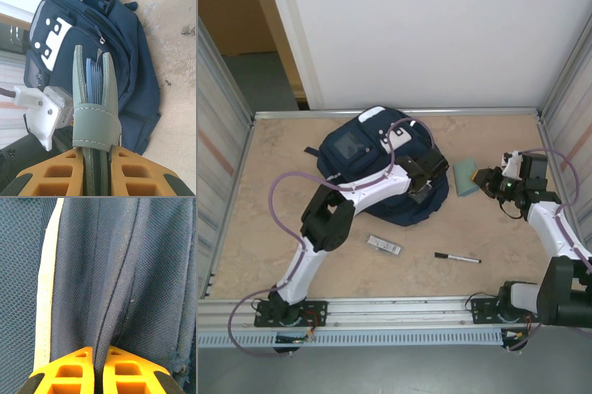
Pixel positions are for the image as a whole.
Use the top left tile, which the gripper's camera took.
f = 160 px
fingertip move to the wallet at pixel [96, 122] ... Left 0.1 cm, up 2.3 cm, forward 0.0 cm.
